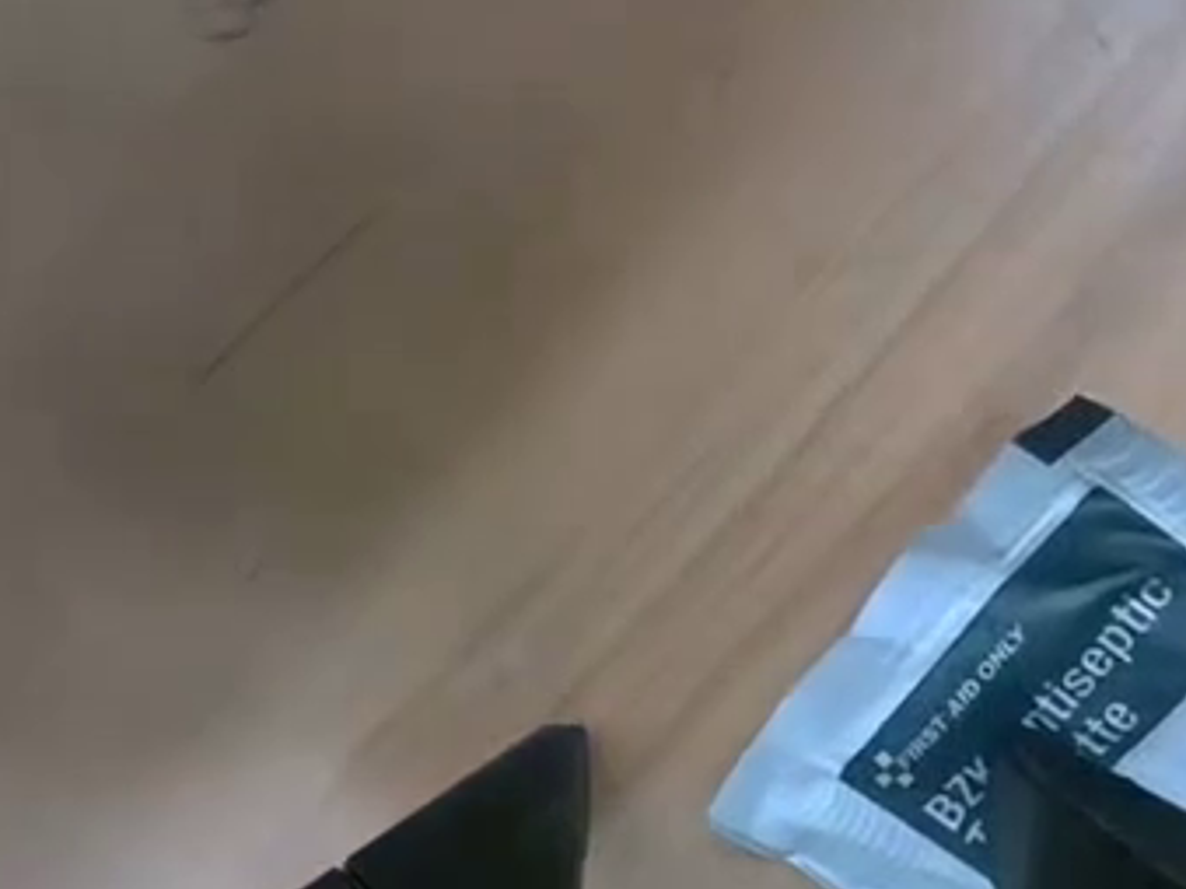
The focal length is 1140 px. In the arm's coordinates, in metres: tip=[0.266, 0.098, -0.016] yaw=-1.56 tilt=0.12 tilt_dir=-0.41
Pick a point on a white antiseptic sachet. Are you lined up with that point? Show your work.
White antiseptic sachet: at (1107, 617)
Where the gripper would land: (794, 802)
Error right in the picture ≈ 0.022 m
Error up in the picture ≈ 0.022 m
Picture right, in the arm's axes = (cos(yaw), sin(yaw)) = (cos(-1.56), sin(-1.56)) = (0.011, -1.000)
Picture up, in the arm's axes = (-sin(yaw), cos(yaw)) = (1.000, 0.011)
Move = error right * picture right + error up * picture up = 0.022 * (0.011, -1.000) + 0.022 * (1.000, 0.011) = (0.022, -0.022) m
Target = tip + move = (0.266, 0.098) + (0.022, -0.022) = (0.288, 0.076) m
Length of the move = sqrt(0.022^2 + (-0.022)^2) = 0.031 m
Lined up (within 0.02 m)? 0.031 >= 0.02, so no
